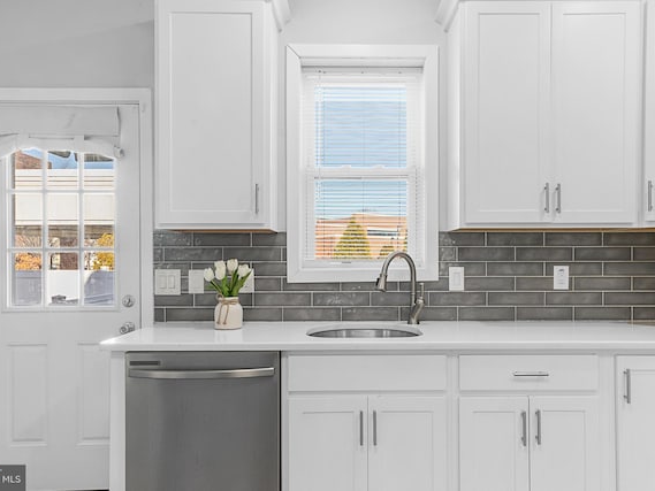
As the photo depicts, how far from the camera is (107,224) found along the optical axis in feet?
8.30

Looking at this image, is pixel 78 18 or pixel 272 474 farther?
pixel 78 18

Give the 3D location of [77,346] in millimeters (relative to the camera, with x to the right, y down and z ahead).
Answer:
(-1284, 521, 2499)

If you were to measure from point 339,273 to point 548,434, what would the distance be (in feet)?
3.83

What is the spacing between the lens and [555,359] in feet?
6.57

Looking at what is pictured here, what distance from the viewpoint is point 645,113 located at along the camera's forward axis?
7.38ft

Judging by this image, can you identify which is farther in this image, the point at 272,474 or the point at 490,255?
the point at 490,255

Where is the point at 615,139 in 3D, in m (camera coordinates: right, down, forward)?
(1.29, -0.47, 2.24)

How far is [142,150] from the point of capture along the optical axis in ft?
8.27

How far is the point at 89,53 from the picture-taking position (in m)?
2.52

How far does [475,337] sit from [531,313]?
65 centimetres

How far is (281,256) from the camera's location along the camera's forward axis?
2.55 metres

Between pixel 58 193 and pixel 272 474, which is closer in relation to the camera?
pixel 272 474

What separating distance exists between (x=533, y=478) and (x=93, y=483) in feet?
6.88

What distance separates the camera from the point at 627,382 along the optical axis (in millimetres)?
1998

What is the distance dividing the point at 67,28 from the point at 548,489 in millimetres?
3108

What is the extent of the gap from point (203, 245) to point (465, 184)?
4.36 feet

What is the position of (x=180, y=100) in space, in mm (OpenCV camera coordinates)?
(-655, -644, 2170)

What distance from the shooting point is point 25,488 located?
240cm

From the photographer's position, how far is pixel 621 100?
2.24 metres

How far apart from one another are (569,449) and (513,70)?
1.62 m
